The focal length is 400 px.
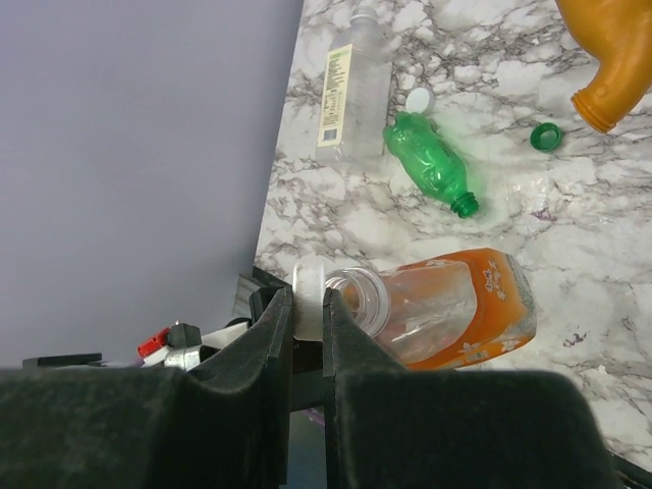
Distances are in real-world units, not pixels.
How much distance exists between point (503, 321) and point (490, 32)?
0.43m

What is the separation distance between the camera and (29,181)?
57.2cm

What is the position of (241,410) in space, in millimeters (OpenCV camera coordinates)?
(-13, 24, 59)

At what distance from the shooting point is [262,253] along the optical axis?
2.677 feet

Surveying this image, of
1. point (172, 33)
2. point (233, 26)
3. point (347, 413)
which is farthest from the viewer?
point (233, 26)

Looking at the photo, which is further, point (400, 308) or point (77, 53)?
point (77, 53)

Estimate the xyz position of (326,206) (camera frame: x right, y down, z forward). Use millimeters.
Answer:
(-5, -70, 685)

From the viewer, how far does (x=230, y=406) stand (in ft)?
0.17

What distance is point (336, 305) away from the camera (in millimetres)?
123

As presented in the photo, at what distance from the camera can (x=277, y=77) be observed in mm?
803

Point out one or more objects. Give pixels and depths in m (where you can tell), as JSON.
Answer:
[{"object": "green bottle", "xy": [432, 163], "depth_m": 0.478}, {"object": "white cap", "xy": [308, 297], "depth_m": 0.147}, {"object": "dark green cap", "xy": [546, 136], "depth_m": 0.430}, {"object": "clear labelled bottle", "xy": [351, 80]}]

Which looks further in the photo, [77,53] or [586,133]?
[77,53]

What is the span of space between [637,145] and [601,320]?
17.3cm

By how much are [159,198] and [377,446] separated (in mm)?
741

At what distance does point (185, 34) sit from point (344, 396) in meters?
0.77

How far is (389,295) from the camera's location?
0.597ft

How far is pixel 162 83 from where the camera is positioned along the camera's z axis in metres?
0.66

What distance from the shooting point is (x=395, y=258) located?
0.58m
